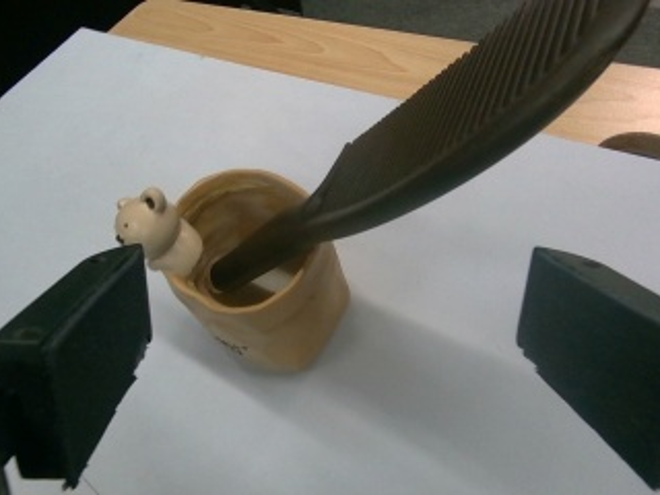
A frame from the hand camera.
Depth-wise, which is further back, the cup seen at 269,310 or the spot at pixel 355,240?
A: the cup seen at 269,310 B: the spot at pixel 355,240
B
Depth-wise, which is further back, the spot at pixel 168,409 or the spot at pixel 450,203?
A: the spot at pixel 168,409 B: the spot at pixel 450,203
B
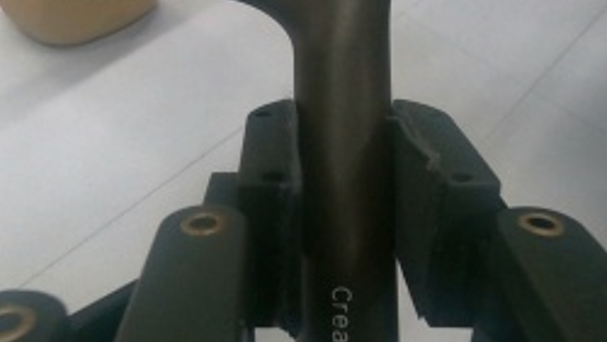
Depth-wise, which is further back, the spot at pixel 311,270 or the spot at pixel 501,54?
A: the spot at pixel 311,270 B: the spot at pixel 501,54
B
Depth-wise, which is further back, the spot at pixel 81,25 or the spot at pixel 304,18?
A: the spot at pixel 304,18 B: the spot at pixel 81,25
B
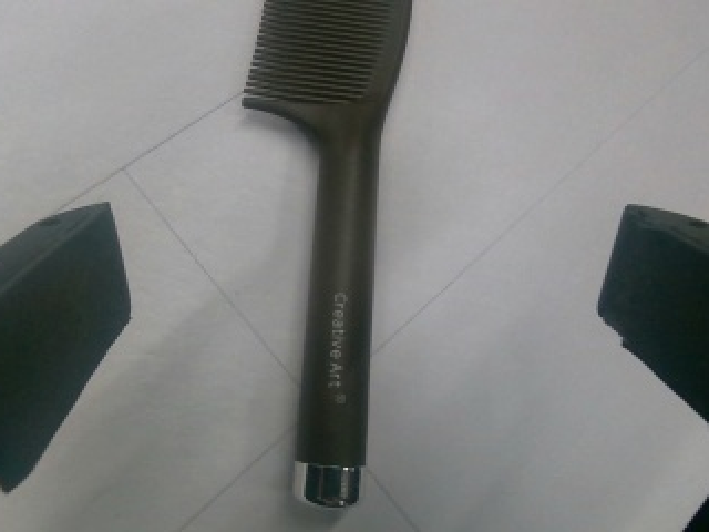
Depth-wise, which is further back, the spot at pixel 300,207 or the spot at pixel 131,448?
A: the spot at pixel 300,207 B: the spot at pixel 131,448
A
